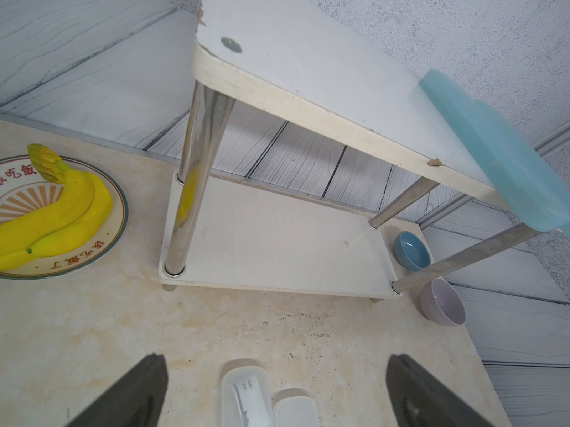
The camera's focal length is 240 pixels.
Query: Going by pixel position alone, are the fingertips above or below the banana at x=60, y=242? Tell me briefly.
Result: In the frame, the fingertips are below the banana at x=60, y=242.
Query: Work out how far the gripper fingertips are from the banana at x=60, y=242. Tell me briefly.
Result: The gap is 33.8 centimetres.
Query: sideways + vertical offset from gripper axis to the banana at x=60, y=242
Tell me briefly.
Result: The gripper should go 26.5 centimetres left and 6.5 centimetres down.
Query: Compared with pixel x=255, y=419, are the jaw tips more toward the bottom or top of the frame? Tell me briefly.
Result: The jaw tips are nearer the top of the frame than pixel x=255, y=419.
